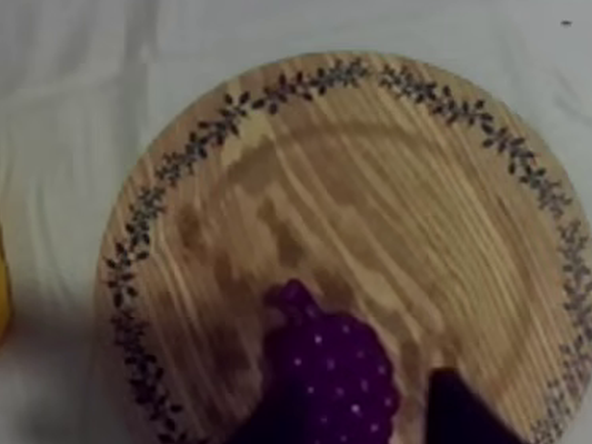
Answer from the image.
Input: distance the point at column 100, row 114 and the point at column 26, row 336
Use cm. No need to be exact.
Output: Roughly 17 centimeters.
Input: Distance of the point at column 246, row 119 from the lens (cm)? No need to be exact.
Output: Its depth is about 44 centimeters.
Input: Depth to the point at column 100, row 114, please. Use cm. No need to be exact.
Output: Looks like 44 centimeters.
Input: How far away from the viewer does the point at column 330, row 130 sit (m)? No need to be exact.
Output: I'd say 0.43 meters.
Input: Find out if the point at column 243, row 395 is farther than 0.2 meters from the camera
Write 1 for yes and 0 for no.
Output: 1
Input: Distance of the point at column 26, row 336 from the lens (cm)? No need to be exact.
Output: Looks like 40 centimeters.
